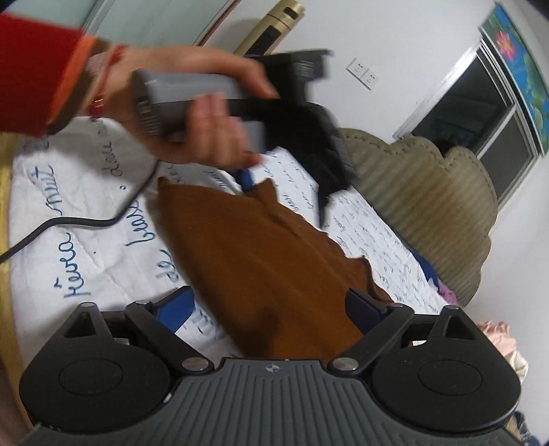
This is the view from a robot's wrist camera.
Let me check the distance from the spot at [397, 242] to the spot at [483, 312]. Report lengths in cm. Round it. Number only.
195
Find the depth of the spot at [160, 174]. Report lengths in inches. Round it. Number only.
9
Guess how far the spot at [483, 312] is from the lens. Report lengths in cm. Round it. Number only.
167
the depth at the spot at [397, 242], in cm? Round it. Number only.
75
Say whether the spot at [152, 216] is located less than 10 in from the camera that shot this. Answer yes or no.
Yes.
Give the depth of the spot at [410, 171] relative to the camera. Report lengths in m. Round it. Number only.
1.29
